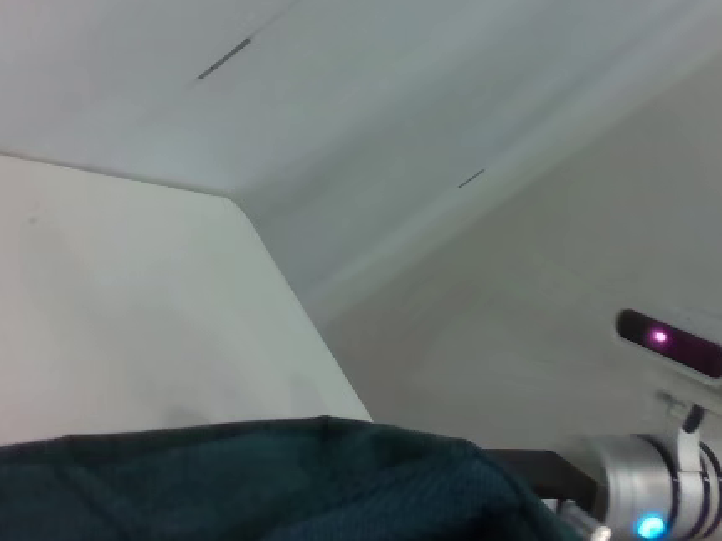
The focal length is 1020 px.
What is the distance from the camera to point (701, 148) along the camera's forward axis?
148.6cm

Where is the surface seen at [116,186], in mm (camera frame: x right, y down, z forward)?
(-171, -59, 718)

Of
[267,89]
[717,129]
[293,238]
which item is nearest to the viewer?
[267,89]

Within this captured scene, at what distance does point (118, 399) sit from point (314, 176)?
0.429 meters

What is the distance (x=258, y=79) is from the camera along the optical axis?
0.704 meters

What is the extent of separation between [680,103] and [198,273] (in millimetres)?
971

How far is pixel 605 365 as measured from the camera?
1556 millimetres

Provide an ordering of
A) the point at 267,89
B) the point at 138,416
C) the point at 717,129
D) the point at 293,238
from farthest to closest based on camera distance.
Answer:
the point at 717,129, the point at 293,238, the point at 267,89, the point at 138,416

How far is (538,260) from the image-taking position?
1.563m

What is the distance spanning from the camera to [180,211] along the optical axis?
78.5cm

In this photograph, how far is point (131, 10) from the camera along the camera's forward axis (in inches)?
21.40

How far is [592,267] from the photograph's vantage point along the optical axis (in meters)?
1.545

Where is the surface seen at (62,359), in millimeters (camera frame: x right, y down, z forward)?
(-158, 47, 550)

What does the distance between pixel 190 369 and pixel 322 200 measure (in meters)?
0.412

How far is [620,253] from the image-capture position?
1533mm

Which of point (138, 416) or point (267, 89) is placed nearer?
point (138, 416)

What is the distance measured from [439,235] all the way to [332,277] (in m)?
0.229

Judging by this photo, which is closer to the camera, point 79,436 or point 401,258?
point 79,436

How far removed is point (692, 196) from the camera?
1497mm

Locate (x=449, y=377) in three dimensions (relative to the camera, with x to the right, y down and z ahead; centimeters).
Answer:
(14.0, 17.0, 161.5)

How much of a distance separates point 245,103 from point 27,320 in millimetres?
253

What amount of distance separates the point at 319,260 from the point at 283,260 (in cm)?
9.3
